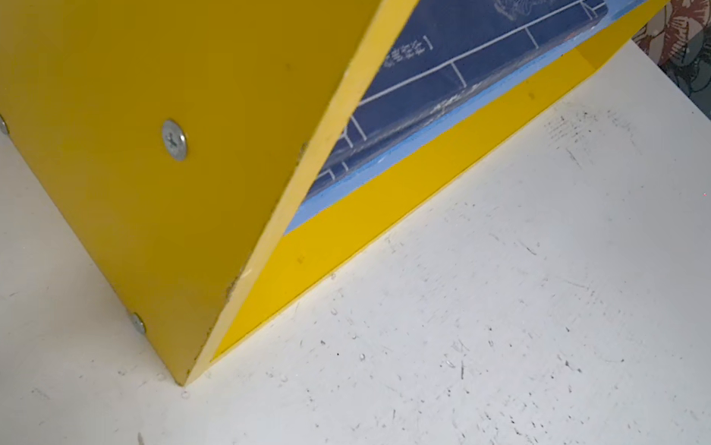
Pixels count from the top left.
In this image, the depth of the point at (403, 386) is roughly 29.3 cm.
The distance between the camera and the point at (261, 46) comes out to 10.3 cm.
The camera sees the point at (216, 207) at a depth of 14.0 cm.
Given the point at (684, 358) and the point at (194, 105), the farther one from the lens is the point at (684, 358).
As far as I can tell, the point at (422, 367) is 30.5 cm from the camera.
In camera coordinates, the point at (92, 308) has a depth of 23.9 cm.
